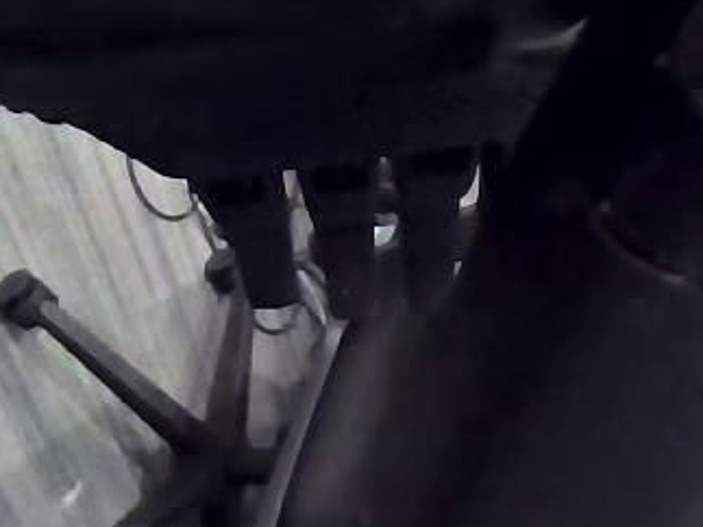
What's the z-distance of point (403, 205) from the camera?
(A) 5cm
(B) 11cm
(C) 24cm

B

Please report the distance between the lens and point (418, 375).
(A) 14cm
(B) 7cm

B

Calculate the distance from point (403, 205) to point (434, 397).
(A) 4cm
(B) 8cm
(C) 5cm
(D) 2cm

C

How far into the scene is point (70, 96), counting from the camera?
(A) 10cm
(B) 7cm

B

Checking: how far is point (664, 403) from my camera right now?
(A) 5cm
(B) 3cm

A

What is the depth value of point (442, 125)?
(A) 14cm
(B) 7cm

B

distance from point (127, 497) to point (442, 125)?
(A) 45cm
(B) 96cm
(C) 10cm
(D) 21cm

B

